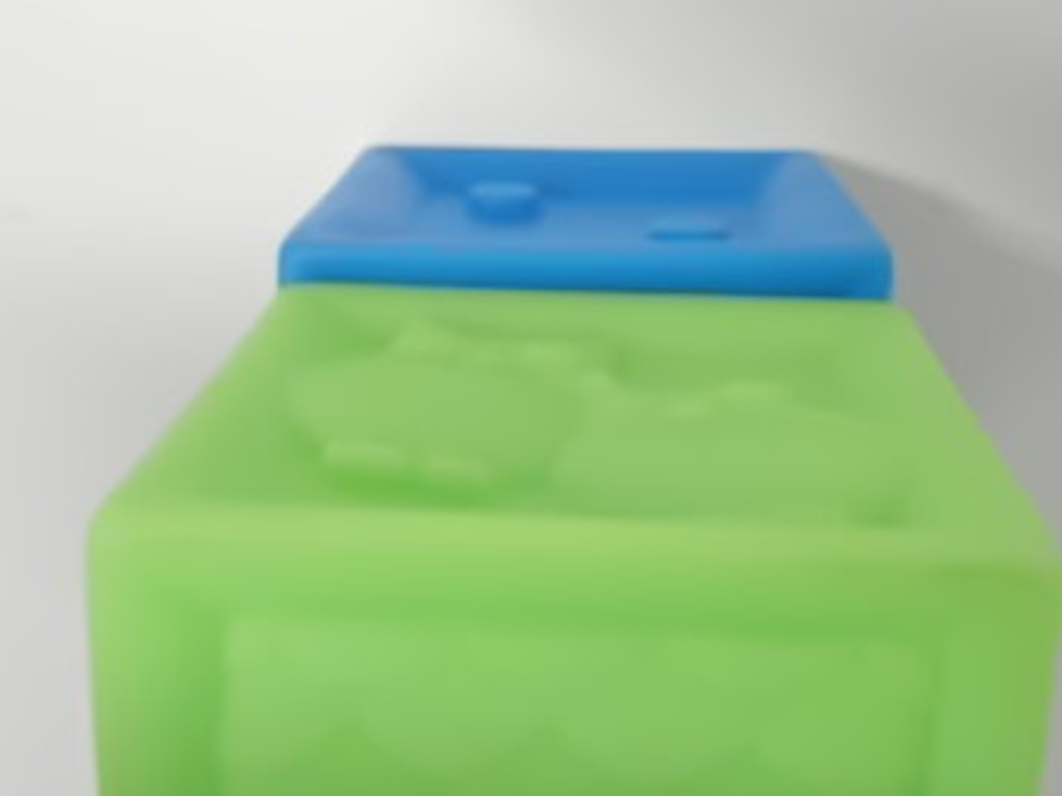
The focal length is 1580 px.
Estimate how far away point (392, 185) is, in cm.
16.7
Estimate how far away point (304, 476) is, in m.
0.095
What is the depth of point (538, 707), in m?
0.090
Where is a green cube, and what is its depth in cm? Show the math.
Position in the image: (576, 647)
Edges: (98, 692), (1047, 692)
Size in the image = 1047 − 98 = 949 px
Actual size ≈ 5.3 cm
Depth = focal length × actual size ÷ size in the image = 1580 × 5.3 ÷ 949 = 8.8 cm
